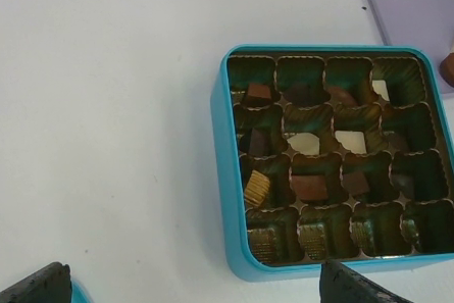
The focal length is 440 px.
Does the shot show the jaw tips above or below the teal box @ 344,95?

Below.

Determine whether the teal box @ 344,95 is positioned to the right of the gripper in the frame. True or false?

True.

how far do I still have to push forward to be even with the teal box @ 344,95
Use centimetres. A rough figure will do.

25 centimetres.

